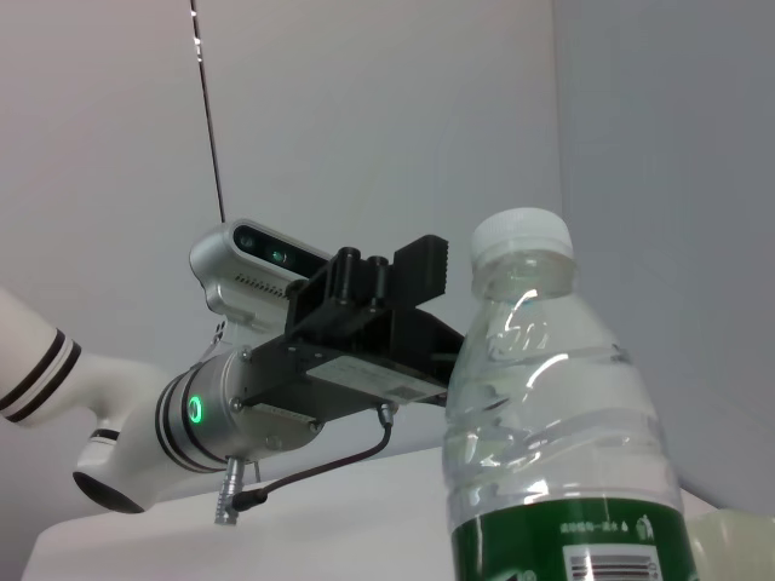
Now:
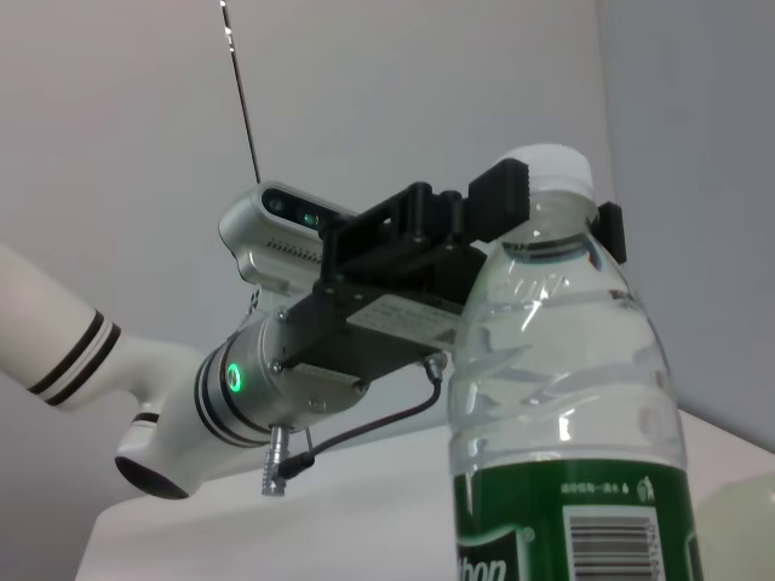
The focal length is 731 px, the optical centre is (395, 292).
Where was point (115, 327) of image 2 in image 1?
[76, 346]
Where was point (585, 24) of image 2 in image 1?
[543, 71]
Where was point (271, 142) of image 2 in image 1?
[237, 167]
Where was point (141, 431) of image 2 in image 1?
[100, 448]
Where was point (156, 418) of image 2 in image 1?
[116, 435]
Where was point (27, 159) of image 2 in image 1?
out of view
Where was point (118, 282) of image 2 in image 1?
[76, 298]
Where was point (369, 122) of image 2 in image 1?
[334, 153]
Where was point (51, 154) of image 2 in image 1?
[16, 168]
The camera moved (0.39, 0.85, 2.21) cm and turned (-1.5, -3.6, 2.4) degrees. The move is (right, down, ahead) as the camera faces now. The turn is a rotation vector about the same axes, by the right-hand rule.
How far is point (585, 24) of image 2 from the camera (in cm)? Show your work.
Same point in image 1: (543, 71)
Lens distortion: small
Without the rotation = (543, 71) rotated by (1.5, 3.6, -2.4) degrees = (583, 39)
Disparity in y = 39 - 24 = 15 px
Pixels from centre = 39 - 292 = -253 px
Depth = (focal length × move down - pixels from centre × move ahead) / disparity = (731 × 0.85 - (-253) × 2.21) / 15 = (621.35 - (-559.13)) / 15 = 1180.48 / 15 = 78.7 cm
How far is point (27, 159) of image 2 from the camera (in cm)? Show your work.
Same point in image 1: out of view, so can't triangulate
Depth ≈ 69.0 cm
